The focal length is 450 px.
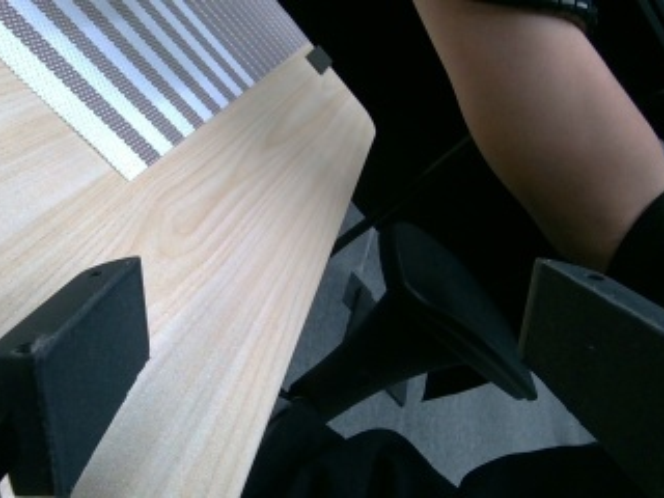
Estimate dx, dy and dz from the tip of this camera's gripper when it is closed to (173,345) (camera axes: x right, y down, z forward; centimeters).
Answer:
(-5.4, 2.5, 3.5)

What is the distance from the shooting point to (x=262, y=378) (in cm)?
17.3

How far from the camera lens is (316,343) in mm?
1259

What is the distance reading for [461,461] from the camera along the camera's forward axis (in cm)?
151.4

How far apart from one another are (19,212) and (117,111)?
0.232 feet

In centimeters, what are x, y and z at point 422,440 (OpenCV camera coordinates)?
(27.0, 58.5, 139.2)

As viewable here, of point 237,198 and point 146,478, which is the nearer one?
point 146,478

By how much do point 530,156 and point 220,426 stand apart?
0.241 metres

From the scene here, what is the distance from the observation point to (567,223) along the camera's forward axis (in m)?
0.307

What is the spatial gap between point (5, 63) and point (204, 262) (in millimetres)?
101

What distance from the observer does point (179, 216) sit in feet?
0.590

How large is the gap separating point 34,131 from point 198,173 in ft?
0.228

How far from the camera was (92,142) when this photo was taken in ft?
0.537

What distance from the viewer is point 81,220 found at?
0.474 feet

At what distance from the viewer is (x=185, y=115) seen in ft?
0.708

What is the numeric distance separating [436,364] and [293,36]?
31.2cm

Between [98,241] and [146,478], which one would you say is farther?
[98,241]

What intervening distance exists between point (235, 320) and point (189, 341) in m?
0.025

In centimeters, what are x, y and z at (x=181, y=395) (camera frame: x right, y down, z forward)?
(-4.9, 4.8, 14.3)

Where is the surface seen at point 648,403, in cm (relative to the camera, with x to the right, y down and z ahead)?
(4.8, 2.4, 7.2)

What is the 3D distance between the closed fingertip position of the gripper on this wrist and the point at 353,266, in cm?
151.8

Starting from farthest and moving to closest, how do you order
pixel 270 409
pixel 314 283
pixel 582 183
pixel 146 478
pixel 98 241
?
pixel 582 183
pixel 314 283
pixel 270 409
pixel 98 241
pixel 146 478

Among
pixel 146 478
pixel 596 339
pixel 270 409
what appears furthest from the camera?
pixel 270 409

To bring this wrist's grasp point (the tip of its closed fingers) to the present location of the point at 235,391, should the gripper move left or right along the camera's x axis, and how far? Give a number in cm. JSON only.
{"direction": "left", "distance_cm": 3.5}

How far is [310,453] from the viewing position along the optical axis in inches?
11.27

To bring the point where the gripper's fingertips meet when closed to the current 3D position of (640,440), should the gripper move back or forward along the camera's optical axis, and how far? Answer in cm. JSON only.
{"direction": "back", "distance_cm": 4.0}
